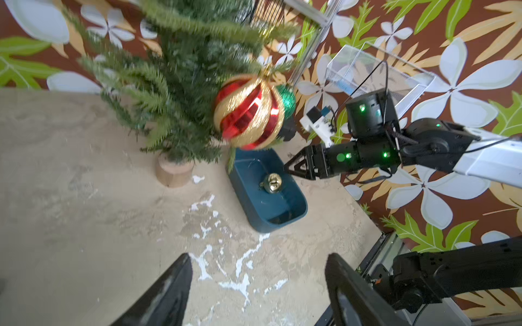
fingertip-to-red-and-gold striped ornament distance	12.1 cm
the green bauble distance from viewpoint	30.5 cm
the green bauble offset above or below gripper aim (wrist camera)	Up 4.8 cm
